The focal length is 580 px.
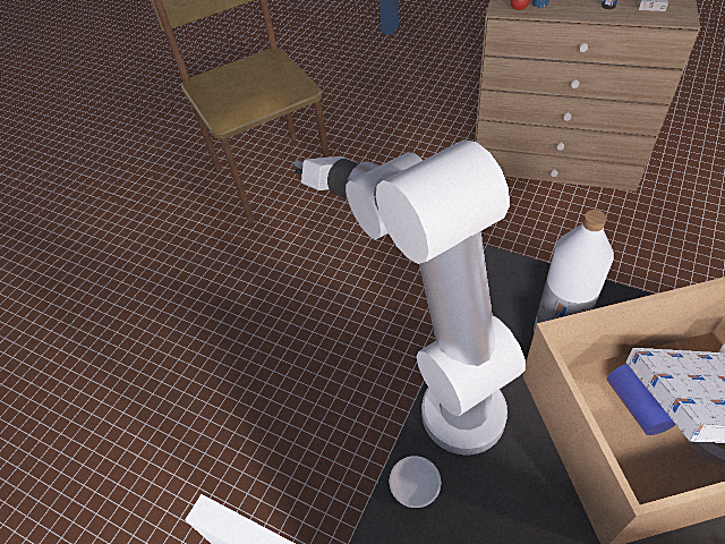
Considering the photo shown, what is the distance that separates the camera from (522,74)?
2.06 meters

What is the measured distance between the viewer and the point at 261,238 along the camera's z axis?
234.4cm

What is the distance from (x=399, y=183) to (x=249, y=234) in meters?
1.79

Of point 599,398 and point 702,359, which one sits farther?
point 599,398

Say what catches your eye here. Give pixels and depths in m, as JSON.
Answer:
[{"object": "bowl", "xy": [415, 482], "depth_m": 0.937}, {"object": "cup", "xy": [639, 401], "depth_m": 0.929}, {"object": "bottle", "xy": [577, 270], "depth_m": 0.890}]

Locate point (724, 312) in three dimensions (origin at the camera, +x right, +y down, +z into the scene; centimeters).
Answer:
(63.3, 7.0, 101.2)

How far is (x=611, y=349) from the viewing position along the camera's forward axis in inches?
40.20

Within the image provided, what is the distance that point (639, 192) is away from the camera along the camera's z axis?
7.658ft

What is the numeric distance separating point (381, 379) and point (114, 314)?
103.8 centimetres

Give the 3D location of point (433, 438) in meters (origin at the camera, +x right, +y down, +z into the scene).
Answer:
(0.119, 0.279, 0.971)

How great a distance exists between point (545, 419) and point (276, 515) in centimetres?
98.7

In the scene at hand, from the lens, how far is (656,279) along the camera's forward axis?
206.2 cm

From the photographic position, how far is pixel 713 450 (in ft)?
2.98

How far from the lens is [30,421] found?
191.3cm

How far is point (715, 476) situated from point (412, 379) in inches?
41.82

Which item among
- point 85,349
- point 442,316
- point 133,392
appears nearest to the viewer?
point 442,316

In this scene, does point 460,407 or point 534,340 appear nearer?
point 460,407

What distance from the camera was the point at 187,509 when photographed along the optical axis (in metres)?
1.69
